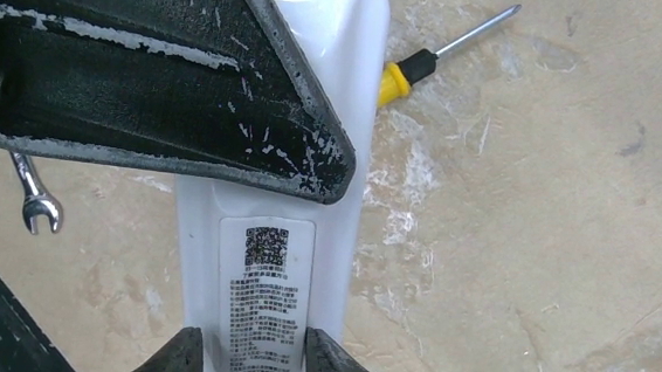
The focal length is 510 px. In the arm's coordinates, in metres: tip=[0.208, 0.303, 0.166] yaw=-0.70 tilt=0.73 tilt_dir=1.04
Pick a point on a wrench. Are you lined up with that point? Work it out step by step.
Wrench: pixel (41, 205)
Going straight down, the gripper lands at: (253, 339)
Gap right in the image ≈ -0.152 m
Gap up in the image ≈ 0.036 m
Image right, in the arm's axes = (cos(yaw), sin(yaw)) = (cos(-0.70), sin(-0.70)) = (0.765, -0.644)
Image up, in the arm's axes = (-sin(yaw), cos(yaw)) = (0.644, 0.765)
Move = gap right × image right + gap up × image up = -0.152 × (0.765, -0.644) + 0.036 × (0.644, 0.765) = (-0.093, 0.125) m
Goal = tip + move = (0.208, 0.303) + (-0.093, 0.125) = (0.115, 0.428) m
Length of the move = √((-0.093)² + 0.125²) = 0.156 m
Lined up (within 0.02 m)? 0.156 ≥ 0.02, so no
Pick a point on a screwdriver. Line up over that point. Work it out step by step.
Screwdriver: pixel (406, 73)
Going straight down, the gripper lands at: (253, 339)
Gap right in the image ≈ 0.059 m
Gap up in the image ≈ 0.106 m
Image right, in the arm's axes = (cos(yaw), sin(yaw)) = (cos(-0.70), sin(-0.70)) = (0.765, -0.644)
Image up, in the arm's axes = (-sin(yaw), cos(yaw)) = (0.644, 0.765)
Move = gap right × image right + gap up × image up = 0.059 × (0.765, -0.644) + 0.106 × (0.644, 0.765) = (0.113, 0.043) m
Goal = tip + move = (0.208, 0.303) + (0.113, 0.043) = (0.321, 0.346) m
Length of the move = √(0.113² + 0.043²) = 0.121 m
Lined up before the move (within 0.02 m)? 0.121 ≥ 0.02, so no
